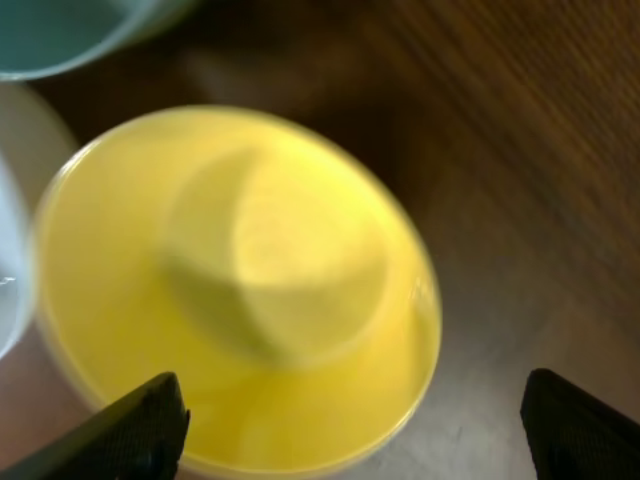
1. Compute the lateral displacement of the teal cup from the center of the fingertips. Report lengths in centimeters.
10.2 centimetres to the left
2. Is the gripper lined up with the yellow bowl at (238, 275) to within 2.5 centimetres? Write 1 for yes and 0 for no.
0
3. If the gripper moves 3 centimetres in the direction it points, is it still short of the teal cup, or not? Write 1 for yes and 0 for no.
1
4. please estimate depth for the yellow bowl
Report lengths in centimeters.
16.9 centimetres
